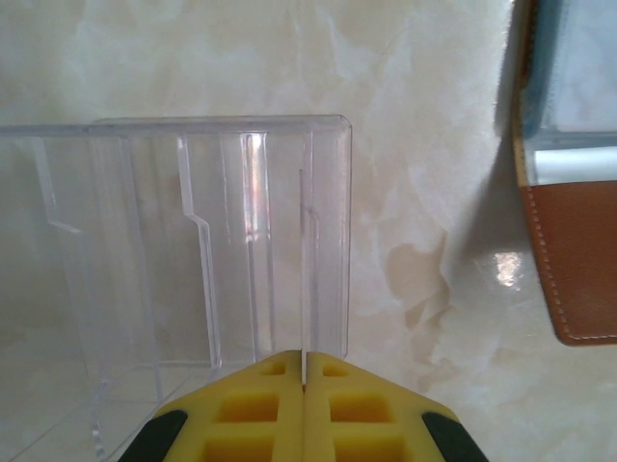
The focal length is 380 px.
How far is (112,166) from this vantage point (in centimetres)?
14.7

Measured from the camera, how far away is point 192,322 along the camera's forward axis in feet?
0.546

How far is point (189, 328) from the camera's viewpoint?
0.167m

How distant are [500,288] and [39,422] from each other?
224mm

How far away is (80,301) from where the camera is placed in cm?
16.2

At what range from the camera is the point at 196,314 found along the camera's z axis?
0.165m

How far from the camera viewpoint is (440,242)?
0.160m

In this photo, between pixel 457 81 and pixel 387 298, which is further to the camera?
pixel 387 298

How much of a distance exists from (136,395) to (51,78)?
13.9 cm

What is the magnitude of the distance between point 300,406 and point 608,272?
123mm

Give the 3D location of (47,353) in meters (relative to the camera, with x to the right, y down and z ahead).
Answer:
(-0.115, 0.054, 0.169)

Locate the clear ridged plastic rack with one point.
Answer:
(193,250)

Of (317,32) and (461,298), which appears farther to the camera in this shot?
(461,298)

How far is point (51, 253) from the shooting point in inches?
6.15

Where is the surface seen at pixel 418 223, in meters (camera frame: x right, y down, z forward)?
(0.048, -0.004, 0.157)

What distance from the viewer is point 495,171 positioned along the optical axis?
15.2 centimetres

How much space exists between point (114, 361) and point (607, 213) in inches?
8.25
